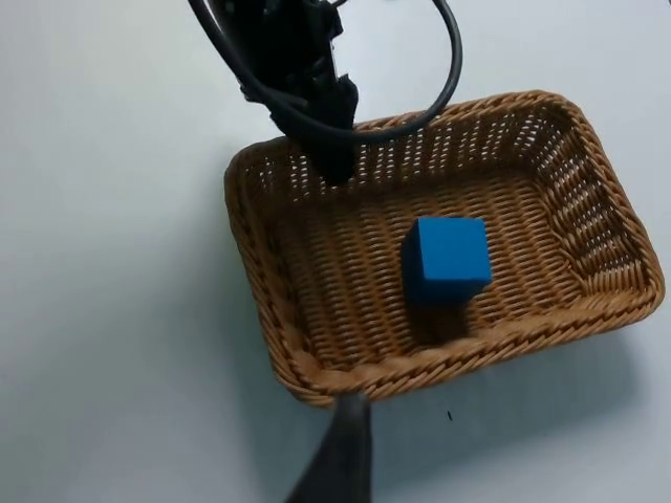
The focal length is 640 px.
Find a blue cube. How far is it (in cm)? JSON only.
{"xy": [449, 257], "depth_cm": 44.6}
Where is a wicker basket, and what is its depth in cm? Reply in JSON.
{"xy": [315, 346], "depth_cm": 46.5}
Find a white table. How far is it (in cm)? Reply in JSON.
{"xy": [105, 210], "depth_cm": 48.4}
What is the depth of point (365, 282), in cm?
49.1
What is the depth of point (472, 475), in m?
0.458
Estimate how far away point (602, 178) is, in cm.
49.5
